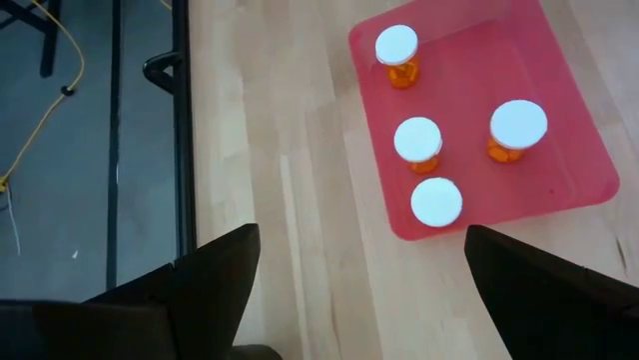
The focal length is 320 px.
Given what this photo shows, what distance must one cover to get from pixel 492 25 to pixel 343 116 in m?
0.208

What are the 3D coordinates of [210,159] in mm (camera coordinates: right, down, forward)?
(-169, -36, 485)

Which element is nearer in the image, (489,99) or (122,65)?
(489,99)

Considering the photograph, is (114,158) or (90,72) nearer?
(114,158)

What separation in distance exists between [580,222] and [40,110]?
297.9 cm

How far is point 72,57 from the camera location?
224.3cm

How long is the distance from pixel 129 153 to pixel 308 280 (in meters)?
1.812

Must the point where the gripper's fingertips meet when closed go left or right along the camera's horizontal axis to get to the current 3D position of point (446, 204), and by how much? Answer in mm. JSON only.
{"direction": "right", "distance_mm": 103}

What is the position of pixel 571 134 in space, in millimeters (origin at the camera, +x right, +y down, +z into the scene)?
(253, -50, 324)

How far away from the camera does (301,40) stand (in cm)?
48.0

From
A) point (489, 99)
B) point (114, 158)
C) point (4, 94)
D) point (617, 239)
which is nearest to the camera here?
point (617, 239)

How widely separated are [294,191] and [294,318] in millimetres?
156

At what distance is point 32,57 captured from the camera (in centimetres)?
241.6

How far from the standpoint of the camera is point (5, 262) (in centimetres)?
196.3

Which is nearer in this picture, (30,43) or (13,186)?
(13,186)

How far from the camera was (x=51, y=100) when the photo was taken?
2208 mm

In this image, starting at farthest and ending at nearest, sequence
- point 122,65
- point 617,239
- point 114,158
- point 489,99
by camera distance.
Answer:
point 122,65, point 114,158, point 489,99, point 617,239

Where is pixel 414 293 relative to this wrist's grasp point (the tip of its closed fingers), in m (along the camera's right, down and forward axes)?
(0.089, 0.099, 0.237)

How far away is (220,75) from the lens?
0.520 m

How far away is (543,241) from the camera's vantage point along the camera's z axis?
31.7 cm

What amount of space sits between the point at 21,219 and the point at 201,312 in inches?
106.28

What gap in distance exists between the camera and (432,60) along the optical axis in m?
0.401

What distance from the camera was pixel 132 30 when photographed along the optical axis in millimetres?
2081

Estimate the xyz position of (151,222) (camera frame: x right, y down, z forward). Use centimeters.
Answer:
(-87.5, 19.9, 164.3)

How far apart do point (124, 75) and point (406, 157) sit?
87.96 inches

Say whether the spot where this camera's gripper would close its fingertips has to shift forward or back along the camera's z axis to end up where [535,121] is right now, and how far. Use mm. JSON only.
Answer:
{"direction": "forward", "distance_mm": 174}

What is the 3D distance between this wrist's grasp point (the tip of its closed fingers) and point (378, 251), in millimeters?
272
